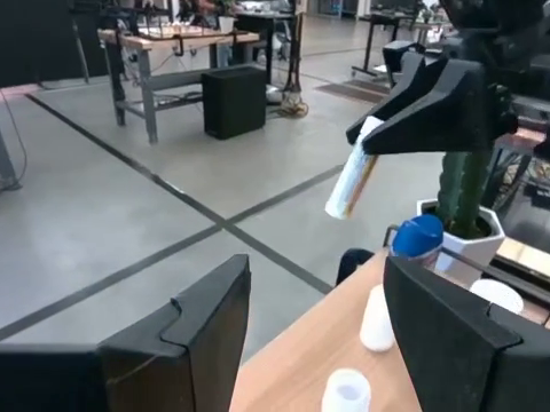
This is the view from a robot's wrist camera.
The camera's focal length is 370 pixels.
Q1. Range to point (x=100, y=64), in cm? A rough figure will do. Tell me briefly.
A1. The distance from the camera to point (x=100, y=64) is 455 cm.

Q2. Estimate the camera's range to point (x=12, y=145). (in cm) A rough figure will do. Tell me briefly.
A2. Along the camera's viewing axis, point (x=12, y=145) is 305 cm out.

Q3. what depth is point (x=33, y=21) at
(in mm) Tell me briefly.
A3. The z-distance from the camera to point (x=33, y=21) is 3948 mm.

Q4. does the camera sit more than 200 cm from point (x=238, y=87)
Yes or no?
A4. yes

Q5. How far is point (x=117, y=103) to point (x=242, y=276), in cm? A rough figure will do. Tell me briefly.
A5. The actual distance between point (x=117, y=103) and point (x=242, y=276) is close to 368 cm.

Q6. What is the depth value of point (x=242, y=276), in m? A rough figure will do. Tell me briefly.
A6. The depth of point (x=242, y=276) is 0.09 m.

